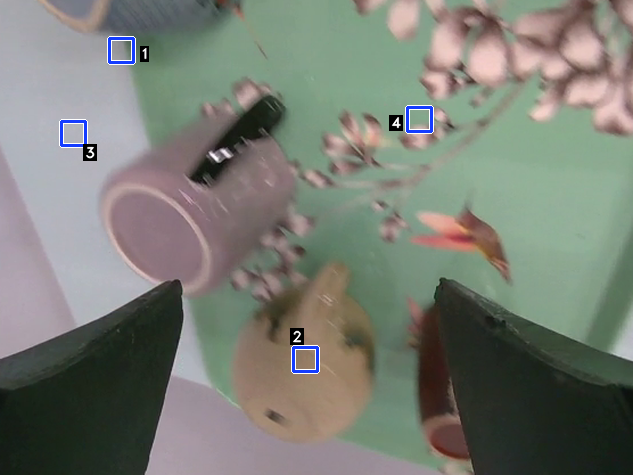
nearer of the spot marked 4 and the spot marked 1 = The spot marked 4.
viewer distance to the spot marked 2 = 274 mm.
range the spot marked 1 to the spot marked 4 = 199 mm.
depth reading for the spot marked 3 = 345 mm.
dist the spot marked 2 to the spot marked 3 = 251 mm.
